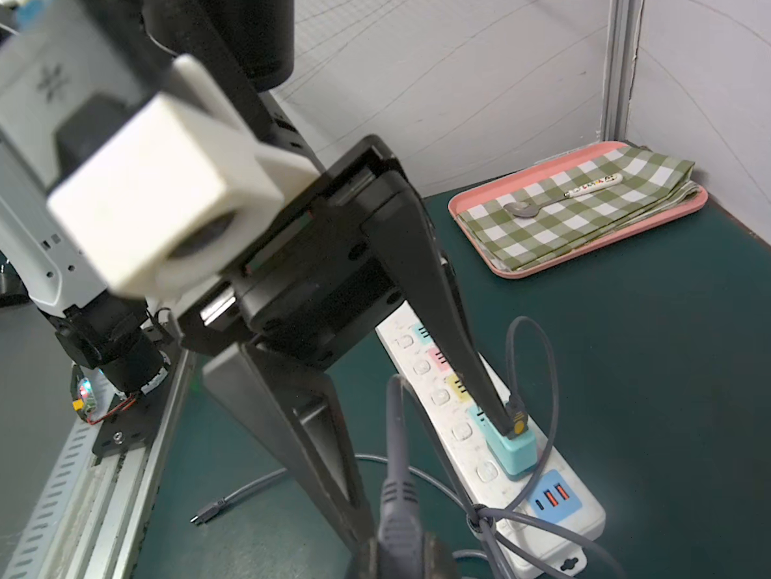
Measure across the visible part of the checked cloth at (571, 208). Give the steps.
Actual size ≈ 32.1 cm
Edge pixels: (480, 245), (690, 160)
Apparent size = sqrt((690 - 480)^2 + (245 - 160)^2) = 227 px
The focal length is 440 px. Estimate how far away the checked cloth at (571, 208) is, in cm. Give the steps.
Depth = focal length * actual size / apparent size = 440 * 32.1 / 227 = 62.2 cm
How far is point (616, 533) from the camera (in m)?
0.347
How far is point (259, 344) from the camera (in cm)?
16.0
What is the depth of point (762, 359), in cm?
43.5
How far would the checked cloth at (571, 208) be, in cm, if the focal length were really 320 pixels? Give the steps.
Depth = focal length * actual size / apparent size = 320 * 32.1 / 227 = 45.3 cm
